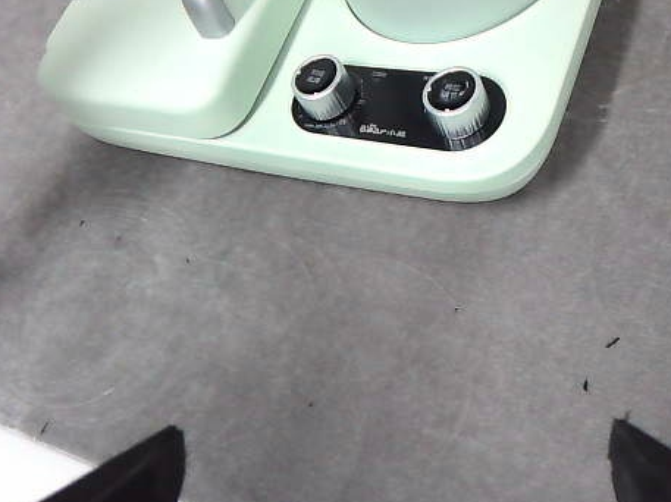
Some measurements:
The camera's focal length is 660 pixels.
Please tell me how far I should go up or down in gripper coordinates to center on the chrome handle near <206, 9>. 3.3 in up.
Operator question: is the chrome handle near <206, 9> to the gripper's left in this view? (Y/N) Y.
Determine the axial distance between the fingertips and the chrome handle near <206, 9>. Approx. 12.4 in.
